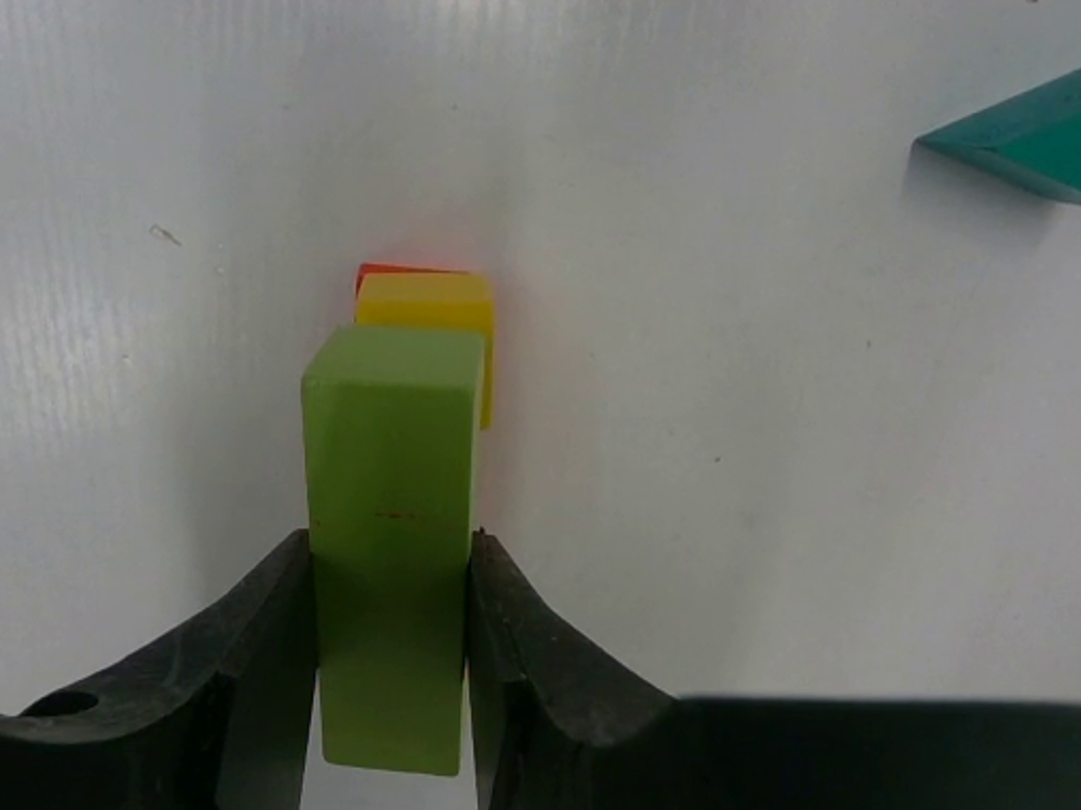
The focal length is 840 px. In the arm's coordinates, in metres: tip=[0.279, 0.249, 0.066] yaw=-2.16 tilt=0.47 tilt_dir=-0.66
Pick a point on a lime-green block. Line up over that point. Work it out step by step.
Lime-green block: at (391, 395)
Going straight down, the gripper lands at: (393, 550)
Gap right in the image ~ 0.000 m
Gap up in the image ~ 0.037 m
Image right, in the arm's axes = (cos(yaw), sin(yaw)) = (cos(-2.16), sin(-2.16)) = (-0.556, -0.831)
Image up, in the arm's axes = (-sin(yaw), cos(yaw)) = (0.831, -0.556)
Move = gap right * image right + gap up * image up = 0.000 * (-0.556, -0.831) + 0.037 * (0.831, -0.556) = (0.031, -0.021) m
Goal = tip + move = (0.279, 0.249) + (0.031, -0.021) = (0.310, 0.228) m
Length of the move = sqrt(0.031**2 + (-0.021)**2) = 0.037 m
Lined up before the move (within 0.02 m)? 0.037 >= 0.02, so no
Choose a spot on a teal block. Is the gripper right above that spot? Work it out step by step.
Teal block: at (1030, 139)
Going straight down, the gripper lands at: (393, 550)
Gap right in the image ~ 0.114 m
Gap up in the image ~ 0.068 m
Image right, in the arm's axes = (cos(yaw), sin(yaw)) = (cos(-2.16), sin(-2.16)) = (-0.556, -0.831)
Image up, in the arm's axes = (-sin(yaw), cos(yaw)) = (0.831, -0.556)
Move = gap right * image right + gap up * image up = 0.114 * (-0.556, -0.831) + 0.068 * (0.831, -0.556) = (-0.007, -0.133) m
Goal = tip + move = (0.279, 0.249) + (-0.007, -0.133) = (0.272, 0.116) m
Length of the move = sqrt((-0.007)**2 + (-0.133)**2) = 0.133 m
Lined up (within 0.02 m)? 0.133 >= 0.02, so no
